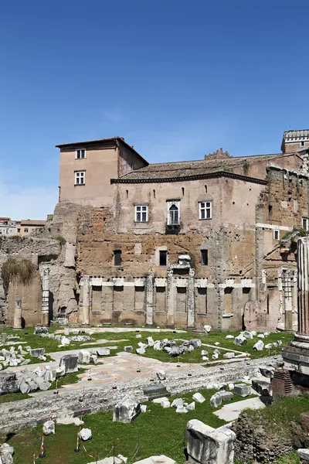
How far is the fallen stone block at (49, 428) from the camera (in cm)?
1038.3
